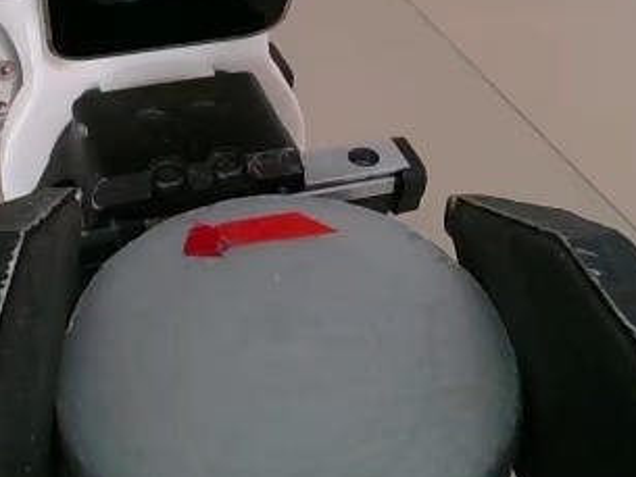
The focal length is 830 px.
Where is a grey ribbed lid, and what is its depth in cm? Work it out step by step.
Position in the image: (295, 409)
Edges: (59, 412), (515, 390)
Size in pixels = √((515 - 59)² + (412 - 390)²) = 457 px
Real size ≈ 4.3 cm
Depth = focal length · real size / size in pixels = 830 · 4.3 / 457 = 7.8 cm
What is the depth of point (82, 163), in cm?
14.0
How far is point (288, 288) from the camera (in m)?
0.09
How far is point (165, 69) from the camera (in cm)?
15.2
